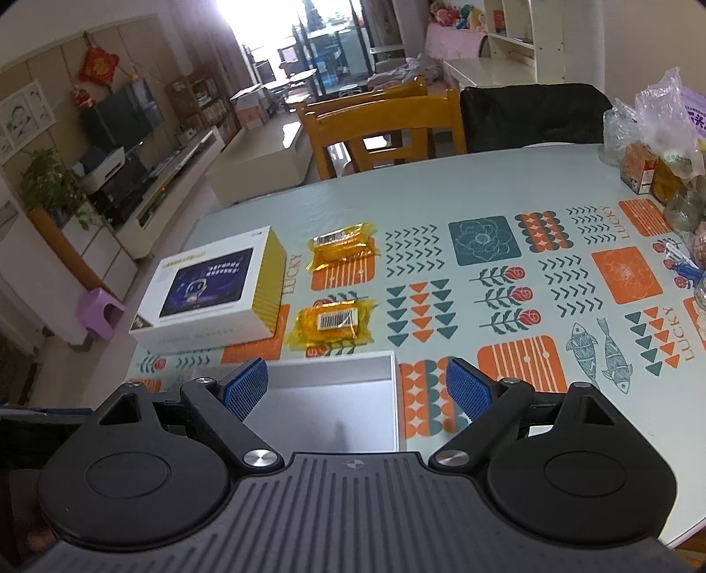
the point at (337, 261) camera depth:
52.9 cm
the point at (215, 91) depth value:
340.3 cm
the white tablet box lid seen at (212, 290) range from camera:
45.3 cm
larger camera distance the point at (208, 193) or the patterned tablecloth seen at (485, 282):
the point at (208, 193)
